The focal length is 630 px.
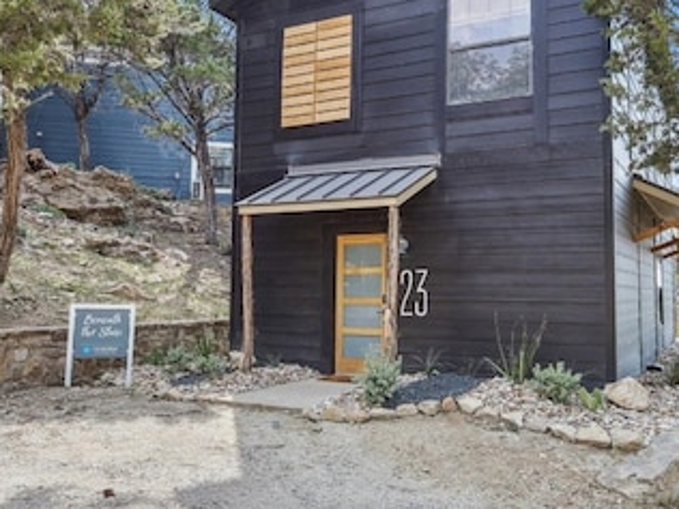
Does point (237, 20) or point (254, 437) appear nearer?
point (254, 437)

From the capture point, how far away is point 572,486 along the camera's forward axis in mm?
4381

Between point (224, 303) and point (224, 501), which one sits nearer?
point (224, 501)

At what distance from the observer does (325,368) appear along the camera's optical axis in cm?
851

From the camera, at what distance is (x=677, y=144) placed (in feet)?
18.1

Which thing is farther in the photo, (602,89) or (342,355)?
(342,355)

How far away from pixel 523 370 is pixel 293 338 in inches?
135

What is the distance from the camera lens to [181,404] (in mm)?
7197

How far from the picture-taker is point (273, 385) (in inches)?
312

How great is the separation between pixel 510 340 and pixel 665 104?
3.10m

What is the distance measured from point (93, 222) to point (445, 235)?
34.2 ft

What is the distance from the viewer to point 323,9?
8938mm

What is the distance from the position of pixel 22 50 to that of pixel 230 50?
31.7 ft

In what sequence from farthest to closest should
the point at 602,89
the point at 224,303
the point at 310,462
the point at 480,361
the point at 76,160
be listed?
the point at 76,160 > the point at 224,303 > the point at 480,361 > the point at 602,89 > the point at 310,462

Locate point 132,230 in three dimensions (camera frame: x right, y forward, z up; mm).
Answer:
(-4775, 15902, 591)

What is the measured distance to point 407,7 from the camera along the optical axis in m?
8.15

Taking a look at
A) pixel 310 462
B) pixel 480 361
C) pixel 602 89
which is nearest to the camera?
pixel 310 462

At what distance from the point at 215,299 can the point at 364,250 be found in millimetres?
4349

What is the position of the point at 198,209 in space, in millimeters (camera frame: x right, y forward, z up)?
(-3806, 18507, 1300)

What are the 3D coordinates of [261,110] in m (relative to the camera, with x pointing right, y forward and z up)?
(-1.09, 9.49, 2.14)

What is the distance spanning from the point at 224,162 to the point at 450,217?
1560cm

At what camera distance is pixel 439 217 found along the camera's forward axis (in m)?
7.71

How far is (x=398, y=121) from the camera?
26.7 ft
